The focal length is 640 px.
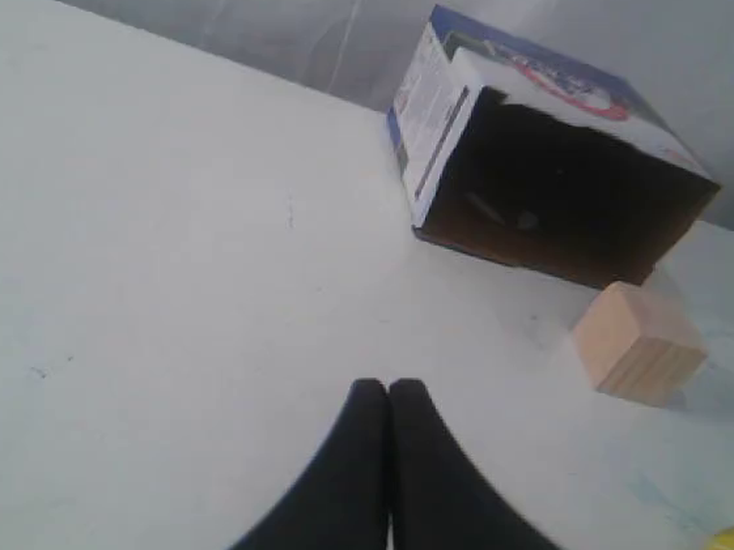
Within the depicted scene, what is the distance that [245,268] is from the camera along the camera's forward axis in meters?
0.431

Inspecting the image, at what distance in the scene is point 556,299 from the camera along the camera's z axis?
1.865 ft

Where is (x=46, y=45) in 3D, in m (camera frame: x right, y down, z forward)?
(-0.279, -0.201, 0.565)

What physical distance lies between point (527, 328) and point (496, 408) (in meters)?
0.111

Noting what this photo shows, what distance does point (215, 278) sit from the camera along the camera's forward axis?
1.350 ft

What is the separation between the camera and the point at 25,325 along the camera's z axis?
0.329m

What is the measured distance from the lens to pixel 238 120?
1.948 ft

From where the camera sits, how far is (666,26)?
0.727 metres

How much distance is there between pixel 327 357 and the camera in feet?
1.298

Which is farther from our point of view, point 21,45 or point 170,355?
point 21,45

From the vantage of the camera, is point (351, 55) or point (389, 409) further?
point (351, 55)

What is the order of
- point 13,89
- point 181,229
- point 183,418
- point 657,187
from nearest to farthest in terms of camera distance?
point 183,418 < point 181,229 < point 13,89 < point 657,187

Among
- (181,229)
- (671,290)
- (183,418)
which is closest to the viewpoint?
(183,418)

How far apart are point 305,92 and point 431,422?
661 millimetres

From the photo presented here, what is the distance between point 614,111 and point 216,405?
427 millimetres

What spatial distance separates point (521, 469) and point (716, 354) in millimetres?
328

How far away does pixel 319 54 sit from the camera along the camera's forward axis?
71.8cm

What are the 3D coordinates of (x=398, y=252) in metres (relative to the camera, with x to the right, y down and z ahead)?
(0.026, -0.018, 0.524)

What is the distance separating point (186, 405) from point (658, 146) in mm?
421

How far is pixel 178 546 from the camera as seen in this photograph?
27.3 centimetres

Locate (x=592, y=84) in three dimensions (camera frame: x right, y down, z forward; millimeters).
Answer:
(219, -186, 620)

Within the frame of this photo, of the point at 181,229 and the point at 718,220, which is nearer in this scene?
the point at 181,229

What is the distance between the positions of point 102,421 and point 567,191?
0.413m
